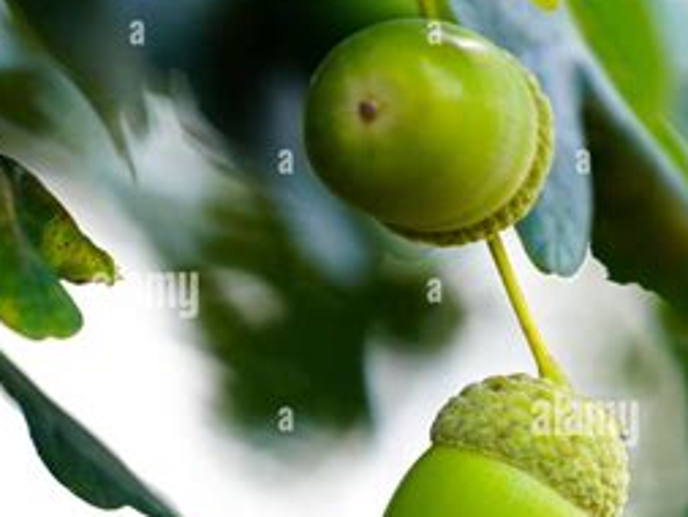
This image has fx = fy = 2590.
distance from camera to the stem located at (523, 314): 20.9 cm
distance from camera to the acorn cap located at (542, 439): 20.4 cm
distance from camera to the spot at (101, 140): 22.8 cm
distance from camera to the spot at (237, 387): 23.4 cm
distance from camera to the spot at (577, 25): 22.1 cm
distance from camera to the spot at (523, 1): 21.7 cm
